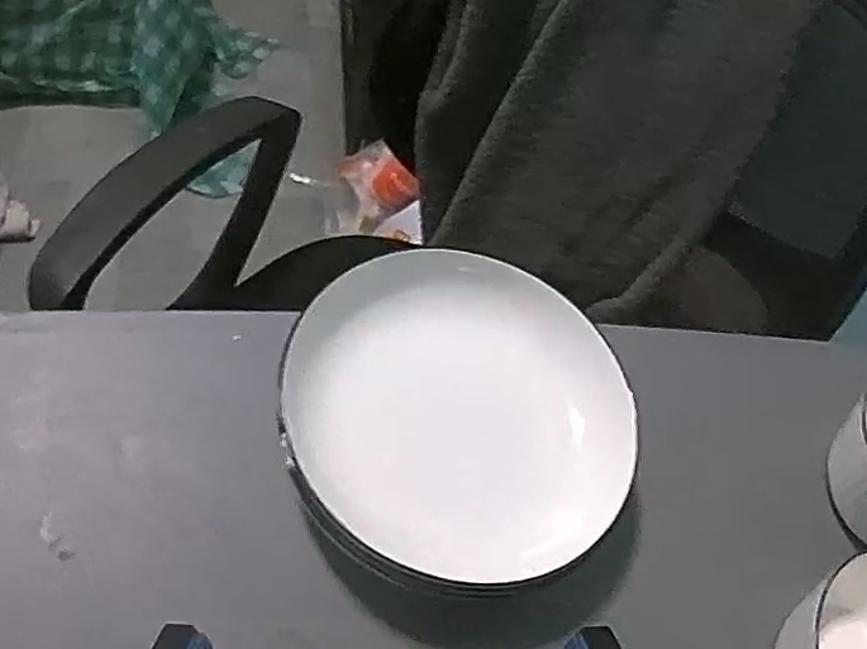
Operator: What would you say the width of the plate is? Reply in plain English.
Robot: I'd say 16.8 cm.
